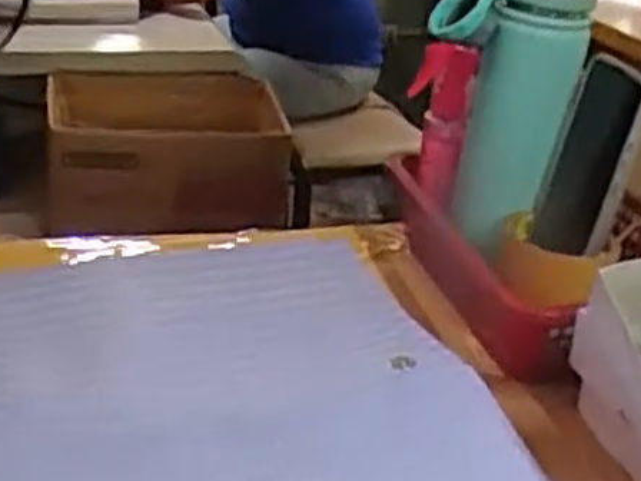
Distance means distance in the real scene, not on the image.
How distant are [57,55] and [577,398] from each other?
3.419ft

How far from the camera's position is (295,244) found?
2.605 feet

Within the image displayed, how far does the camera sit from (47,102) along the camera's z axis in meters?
1.512

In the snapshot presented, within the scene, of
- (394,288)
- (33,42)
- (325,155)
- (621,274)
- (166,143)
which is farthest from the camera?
(325,155)

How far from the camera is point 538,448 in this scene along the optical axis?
23.99 inches

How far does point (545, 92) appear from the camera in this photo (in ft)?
2.472

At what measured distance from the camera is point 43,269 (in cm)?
72.4

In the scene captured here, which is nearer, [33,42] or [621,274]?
[621,274]

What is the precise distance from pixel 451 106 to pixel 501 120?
4.0cm

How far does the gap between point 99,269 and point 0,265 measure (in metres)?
0.071

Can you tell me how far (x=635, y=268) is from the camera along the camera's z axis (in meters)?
0.568

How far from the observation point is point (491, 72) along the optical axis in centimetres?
74.8

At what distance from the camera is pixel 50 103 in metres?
1.505

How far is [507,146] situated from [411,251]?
0.369 ft

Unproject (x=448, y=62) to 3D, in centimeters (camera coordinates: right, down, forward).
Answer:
(9.7, -13.5, 77.1)

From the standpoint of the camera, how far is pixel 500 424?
0.596 m

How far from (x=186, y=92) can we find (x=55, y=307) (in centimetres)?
88.8

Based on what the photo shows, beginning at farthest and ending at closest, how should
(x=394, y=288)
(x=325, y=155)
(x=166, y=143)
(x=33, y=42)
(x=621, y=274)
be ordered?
(x=325, y=155)
(x=33, y=42)
(x=166, y=143)
(x=394, y=288)
(x=621, y=274)

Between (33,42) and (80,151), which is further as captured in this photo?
(33,42)

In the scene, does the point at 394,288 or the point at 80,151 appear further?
the point at 80,151

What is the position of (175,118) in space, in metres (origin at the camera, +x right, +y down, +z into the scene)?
(-0.225, -0.190, 1.568)

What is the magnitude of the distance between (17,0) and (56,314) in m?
0.998

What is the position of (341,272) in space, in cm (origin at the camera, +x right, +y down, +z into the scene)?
(1.5, 2.4, 75.5)
